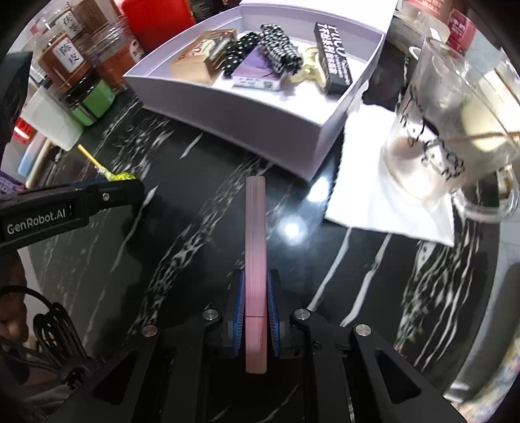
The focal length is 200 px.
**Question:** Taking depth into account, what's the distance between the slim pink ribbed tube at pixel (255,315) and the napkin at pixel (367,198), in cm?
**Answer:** 11.2 cm.

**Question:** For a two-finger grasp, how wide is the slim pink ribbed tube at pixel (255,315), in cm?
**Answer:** 1.3 cm.

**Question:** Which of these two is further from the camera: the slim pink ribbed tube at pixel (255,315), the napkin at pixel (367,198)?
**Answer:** The napkin.

